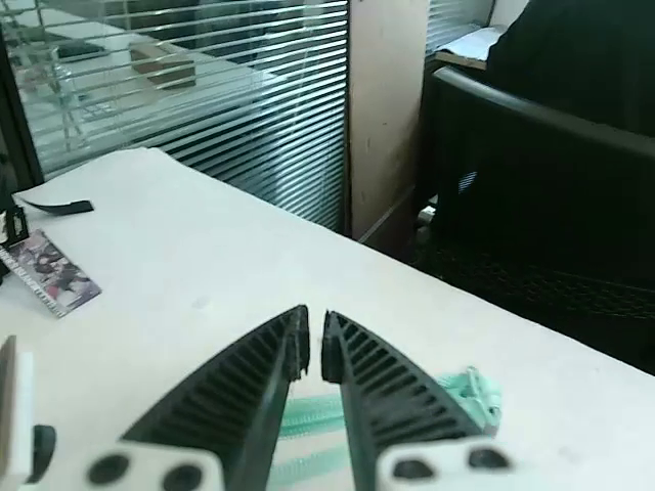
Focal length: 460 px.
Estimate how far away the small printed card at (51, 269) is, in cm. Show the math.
Physical span ≈ 4.5 cm
Endpoints: (32, 289), (66, 256)
Apparent span = sqrt((66 - 32)^2 + (289 - 256)^2) = 47 px
Depth = focal length * physical span / apparent span = 460 * 4.5 / 47 = 44.0 cm
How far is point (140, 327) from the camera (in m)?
0.430
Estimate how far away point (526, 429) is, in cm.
39.0
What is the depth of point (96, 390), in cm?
37.8
